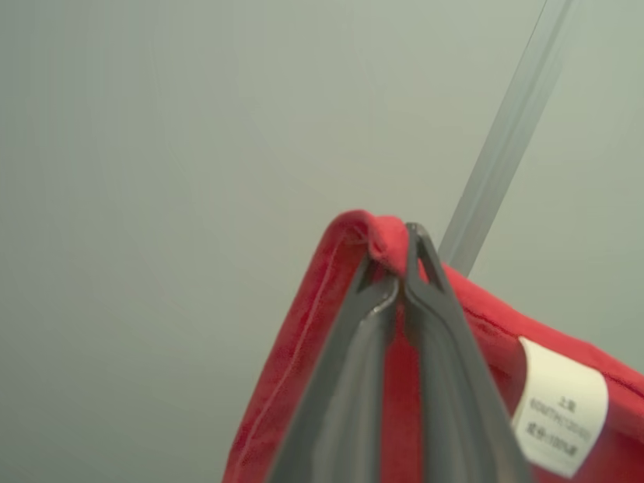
Which is nearer to us in this shot, the spot at pixel (583, 134) or the spot at pixel (322, 39)?
Answer: spot at pixel (322, 39)
Find the distance between the spot at pixel (68, 48) and the camera. I need it in centimetres. Digits only.
Answer: 43.8
Does the gap between the lens and the spot at pixel (201, 240) exceed 24 centimeters? Reply YES or NO.
Answer: YES
How far from the camera would you say the spot at pixel (574, 59) is (centimetres)? Digits only.
Answer: 49.2
Distance from camera to the spot at pixel (140, 399): does it exceed 27 centimeters? Reply YES or NO.
Answer: YES
Estimate depth: the spot at pixel (39, 257). I need it in centimetres. Digits only.
Answer: 51.3
need distance the spot at pixel (583, 134) to the spot at pixel (39, 257)
I need it in centimetres. Digits only.
Answer: 77.9
